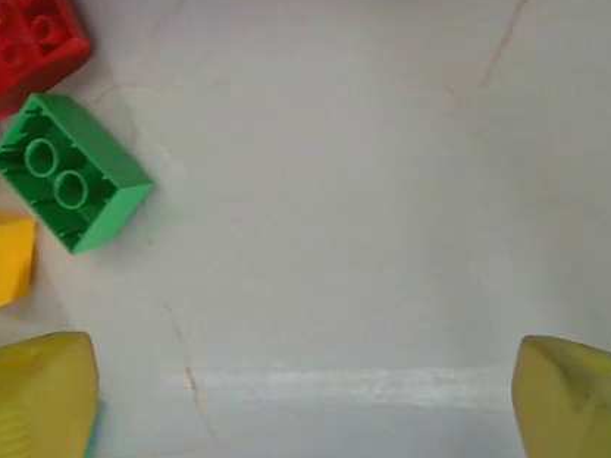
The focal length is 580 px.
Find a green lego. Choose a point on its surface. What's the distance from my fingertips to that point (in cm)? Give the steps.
Where the fingertips would meet: pixel (306, 361), depth ≈ 9.4 cm
Green lego: pixel (63, 163), depth ≈ 19.6 cm
Forward = object depth − fingertip depth = 19.6 − 9.4 = 10.2 cm
Right of the fingertips ≈ -8.1 cm
Down from the fingertips ≈ -3.1 cm
Total distance = √(forward² + right² + down²) = √(10.2² + (-8.1)² + (-3.1)²) = 13.4 cm
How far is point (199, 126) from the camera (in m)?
0.202
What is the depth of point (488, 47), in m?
0.171
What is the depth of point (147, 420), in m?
0.214
